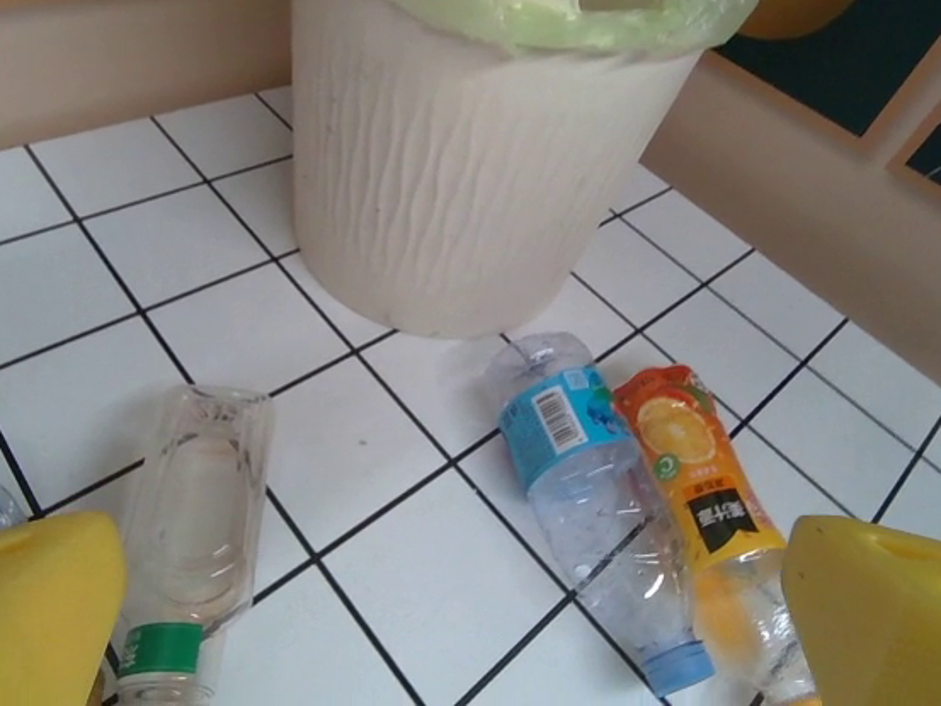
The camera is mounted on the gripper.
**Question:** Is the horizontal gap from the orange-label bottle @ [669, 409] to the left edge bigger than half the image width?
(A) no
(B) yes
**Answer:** B

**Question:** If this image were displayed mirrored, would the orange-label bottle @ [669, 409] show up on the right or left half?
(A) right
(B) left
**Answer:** B

